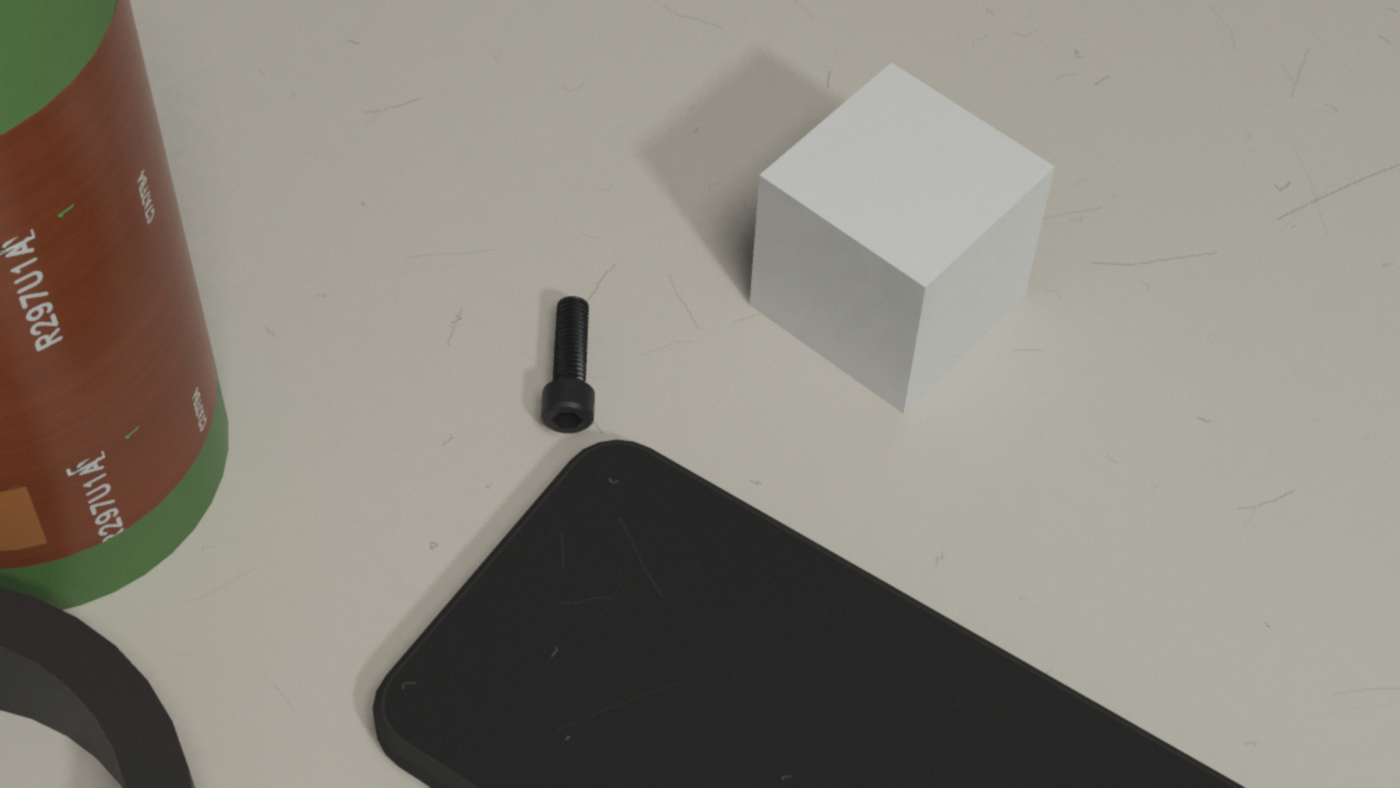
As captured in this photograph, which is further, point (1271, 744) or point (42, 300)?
point (1271, 744)

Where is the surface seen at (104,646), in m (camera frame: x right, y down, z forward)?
(-0.091, 0.038, 0.352)

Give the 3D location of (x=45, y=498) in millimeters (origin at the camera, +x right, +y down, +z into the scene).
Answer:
(-101, 16, 358)

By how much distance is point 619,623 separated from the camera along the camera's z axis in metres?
0.375

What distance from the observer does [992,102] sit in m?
0.456

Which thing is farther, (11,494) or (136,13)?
(136,13)

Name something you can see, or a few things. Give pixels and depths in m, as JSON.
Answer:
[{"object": "cube", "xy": [897, 235], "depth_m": 0.389}]

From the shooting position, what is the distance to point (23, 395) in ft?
1.107

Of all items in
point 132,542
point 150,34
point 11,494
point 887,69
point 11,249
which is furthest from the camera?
point 150,34

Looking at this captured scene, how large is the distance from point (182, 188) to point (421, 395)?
0.067 metres

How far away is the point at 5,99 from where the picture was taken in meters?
0.295

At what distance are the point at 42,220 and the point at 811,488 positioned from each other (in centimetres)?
14.5

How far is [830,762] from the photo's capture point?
0.362 meters

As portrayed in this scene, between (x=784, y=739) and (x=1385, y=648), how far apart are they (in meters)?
0.104

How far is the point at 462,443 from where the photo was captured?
405 mm

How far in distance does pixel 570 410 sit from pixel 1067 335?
0.093 metres

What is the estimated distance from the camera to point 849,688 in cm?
37.0

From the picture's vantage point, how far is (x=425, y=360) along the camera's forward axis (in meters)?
0.415
